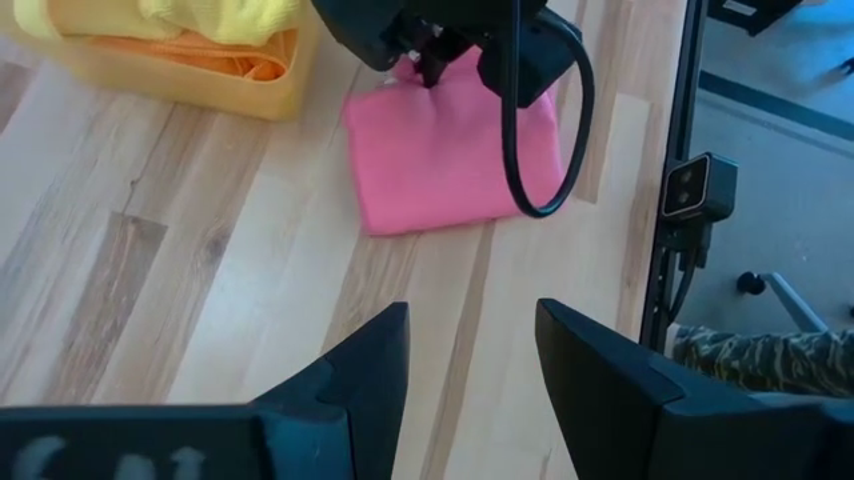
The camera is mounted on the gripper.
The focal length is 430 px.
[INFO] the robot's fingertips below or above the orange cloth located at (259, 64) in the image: Below
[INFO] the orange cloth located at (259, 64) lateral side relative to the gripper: Left
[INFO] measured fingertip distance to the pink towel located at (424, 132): 255 mm
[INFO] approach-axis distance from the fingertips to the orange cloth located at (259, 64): 213 mm
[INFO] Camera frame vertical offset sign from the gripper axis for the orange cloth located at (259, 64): Up
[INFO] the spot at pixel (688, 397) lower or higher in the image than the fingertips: Lower
